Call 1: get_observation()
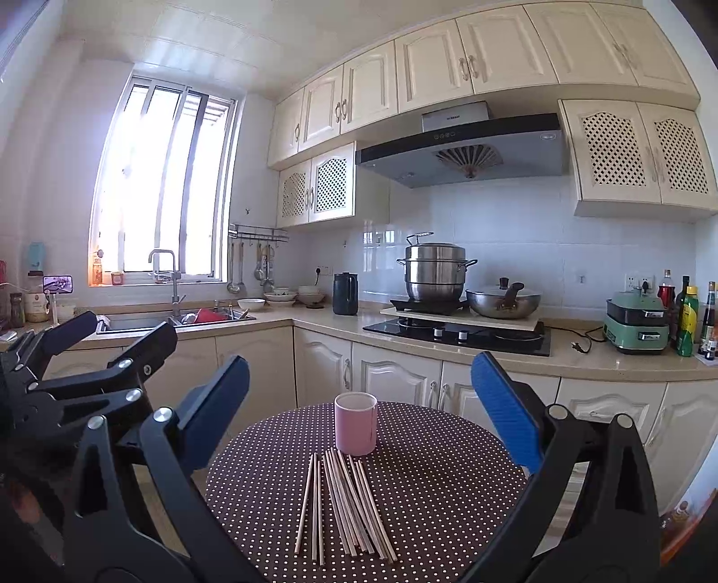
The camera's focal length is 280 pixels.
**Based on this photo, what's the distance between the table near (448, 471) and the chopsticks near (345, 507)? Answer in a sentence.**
I'd say 198 mm.

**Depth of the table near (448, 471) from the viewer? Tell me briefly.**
Roughly 387 mm from the viewpoint.

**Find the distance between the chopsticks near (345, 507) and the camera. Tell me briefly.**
Approximately 308 mm.

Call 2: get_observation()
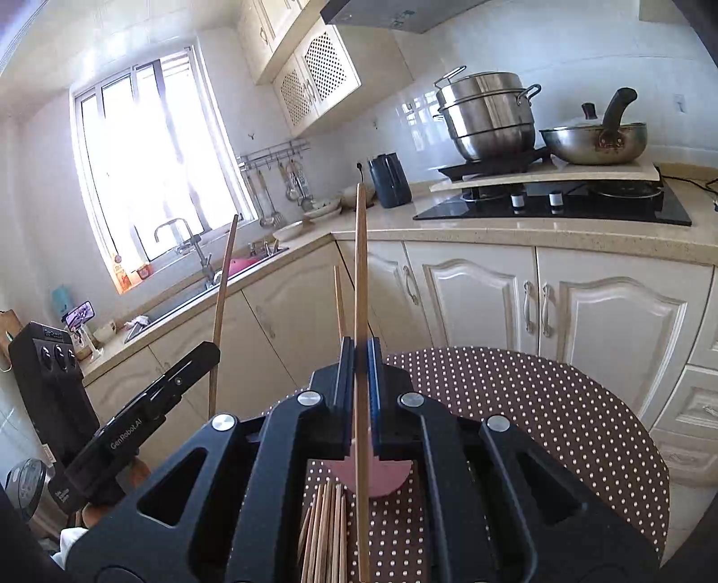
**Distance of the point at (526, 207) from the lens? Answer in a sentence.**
The camera is 554 mm from the point at (526, 207).

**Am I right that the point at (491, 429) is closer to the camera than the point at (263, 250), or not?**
Yes

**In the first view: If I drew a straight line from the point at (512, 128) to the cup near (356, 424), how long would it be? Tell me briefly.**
Roughly 980 mm.

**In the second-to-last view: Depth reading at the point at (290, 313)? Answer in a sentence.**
Its depth is about 1538 mm.

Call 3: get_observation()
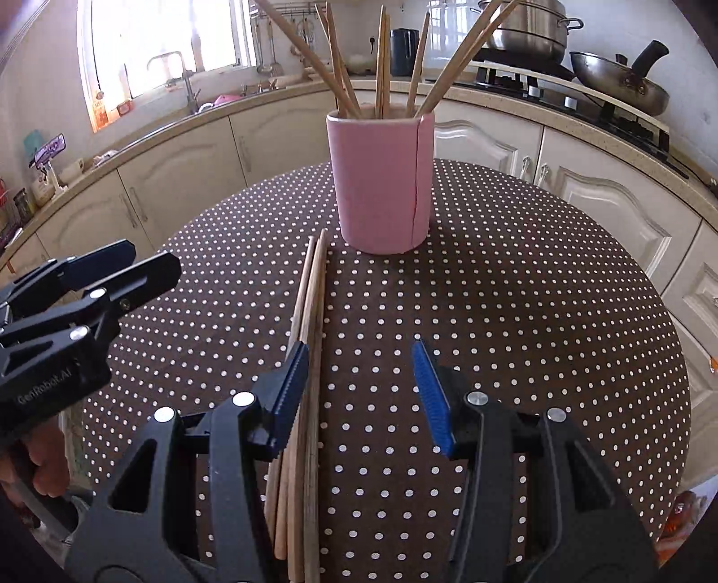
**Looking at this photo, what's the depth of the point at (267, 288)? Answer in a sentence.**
It's 210 mm away.

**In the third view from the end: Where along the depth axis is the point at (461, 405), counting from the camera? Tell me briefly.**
Looks like 822 mm.

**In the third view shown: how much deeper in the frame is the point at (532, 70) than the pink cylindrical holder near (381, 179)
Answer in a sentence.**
It's 284 mm deeper.

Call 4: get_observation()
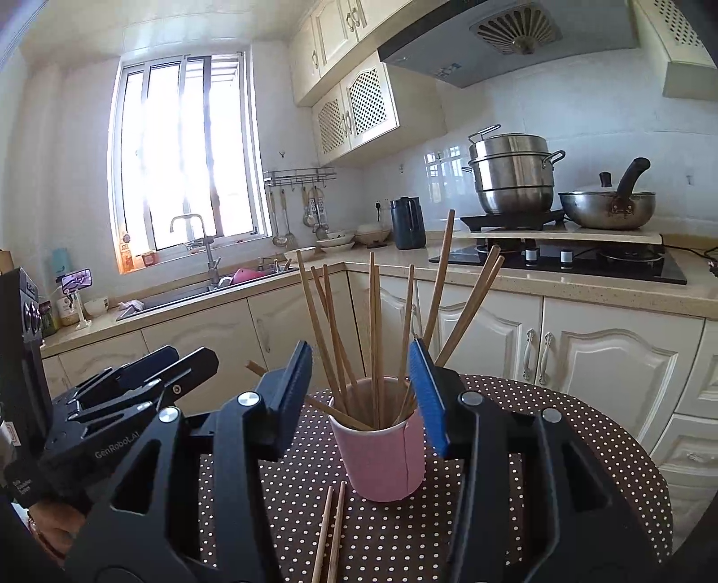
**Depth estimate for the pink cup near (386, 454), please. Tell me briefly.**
Close to 184 mm.

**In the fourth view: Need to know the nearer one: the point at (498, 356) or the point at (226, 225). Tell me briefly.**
The point at (498, 356).

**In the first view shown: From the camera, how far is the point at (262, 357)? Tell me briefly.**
1241 mm.

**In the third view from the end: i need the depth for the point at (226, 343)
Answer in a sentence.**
It's 923 mm away.

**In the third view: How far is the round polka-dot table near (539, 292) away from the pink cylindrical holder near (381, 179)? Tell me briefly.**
Best guess: 149 mm.

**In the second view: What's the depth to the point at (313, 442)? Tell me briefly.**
Somewhere near 65 mm.

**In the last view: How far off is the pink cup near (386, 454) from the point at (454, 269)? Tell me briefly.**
606 mm

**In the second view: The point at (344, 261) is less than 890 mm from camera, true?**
No

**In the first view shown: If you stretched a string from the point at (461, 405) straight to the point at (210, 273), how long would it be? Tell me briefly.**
Around 1649 mm.

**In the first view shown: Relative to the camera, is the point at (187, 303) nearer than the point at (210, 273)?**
Yes

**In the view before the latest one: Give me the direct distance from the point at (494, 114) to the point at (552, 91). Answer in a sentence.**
It's about 224 mm.

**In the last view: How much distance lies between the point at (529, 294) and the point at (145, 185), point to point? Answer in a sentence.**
I get 1811 mm.

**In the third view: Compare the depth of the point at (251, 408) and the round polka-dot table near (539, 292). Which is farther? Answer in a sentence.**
The farther one is the round polka-dot table near (539, 292).

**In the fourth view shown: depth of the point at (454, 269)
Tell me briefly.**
Around 719 mm.

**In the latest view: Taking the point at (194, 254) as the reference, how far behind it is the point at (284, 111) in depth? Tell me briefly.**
205 mm behind.

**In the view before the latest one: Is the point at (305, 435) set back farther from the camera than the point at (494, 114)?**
No

